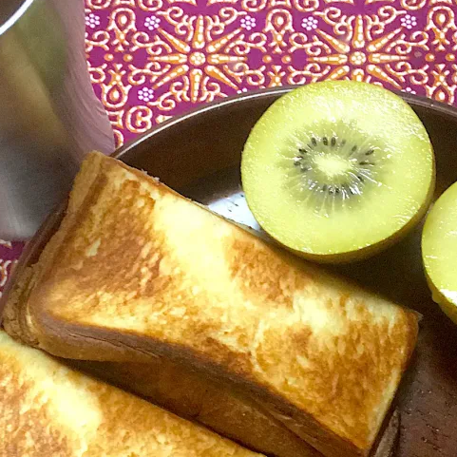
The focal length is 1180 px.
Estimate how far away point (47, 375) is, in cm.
31.9
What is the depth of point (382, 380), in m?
0.322
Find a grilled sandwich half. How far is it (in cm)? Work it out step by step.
Location: (218, 324)
Endpoints: (49, 241), (394, 418)
Span in the image = √((394 − 49)² + (418 − 241)²) = 388 px
Actual span ≈ 10.6 cm
Distance = focal length × actual span ÷ span in the image = 1180 × 10.6 ÷ 388 = 32.2 cm
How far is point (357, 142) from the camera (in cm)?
32.6
